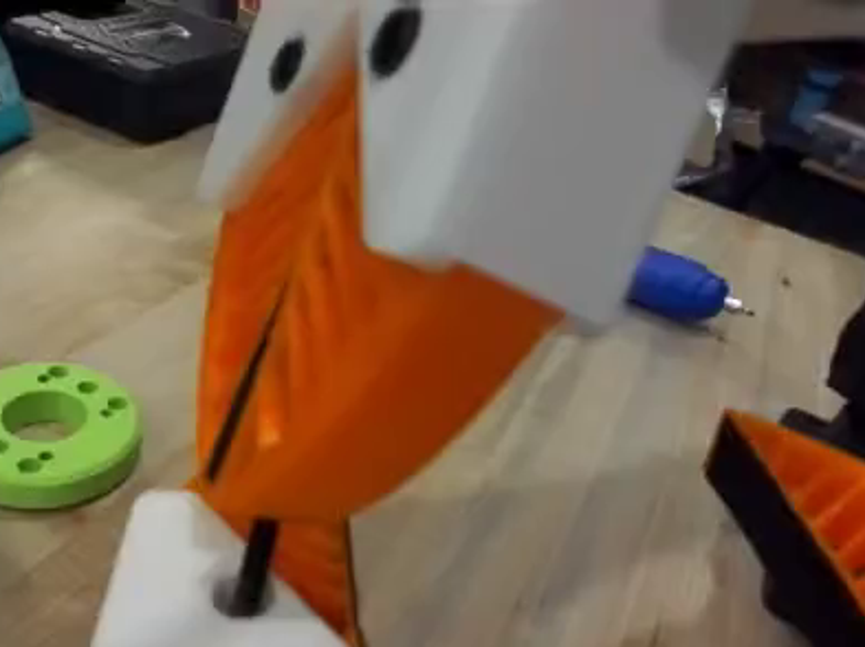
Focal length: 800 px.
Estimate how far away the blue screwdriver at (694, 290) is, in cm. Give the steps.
Real span ~ 4.4 cm
Endpoints: (684, 322), (703, 265)
Span in pixels = sqrt((703 - 684)**2 + (322 - 265)**2) = 60 px
Distance = focal length * real span / span in pixels = 800 * 4.4 / 60 = 58.7 cm
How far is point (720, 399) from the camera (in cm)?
54.8
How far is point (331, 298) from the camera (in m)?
0.129
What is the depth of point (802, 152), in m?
1.660
